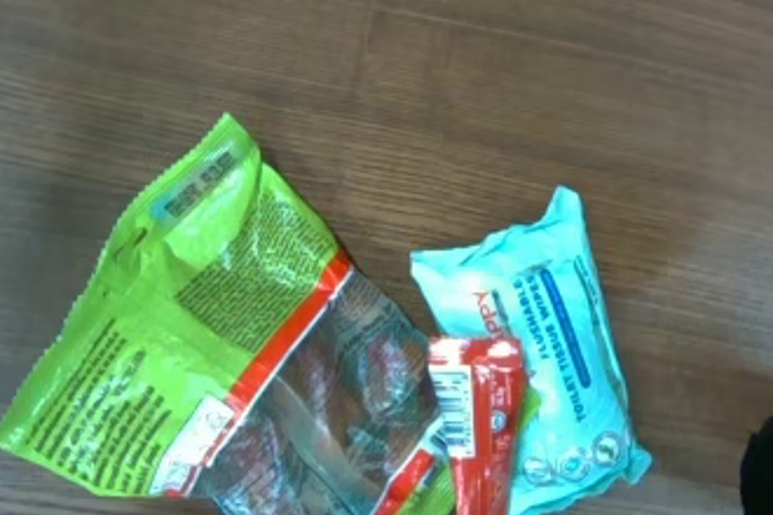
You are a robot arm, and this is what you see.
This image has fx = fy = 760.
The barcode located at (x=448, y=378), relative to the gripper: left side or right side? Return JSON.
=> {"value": "right"}
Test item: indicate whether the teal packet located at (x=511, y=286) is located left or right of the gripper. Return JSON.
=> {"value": "right"}
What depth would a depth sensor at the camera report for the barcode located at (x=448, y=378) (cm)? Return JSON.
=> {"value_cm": 28.0}
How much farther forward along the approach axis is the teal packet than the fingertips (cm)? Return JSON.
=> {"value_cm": 18.6}
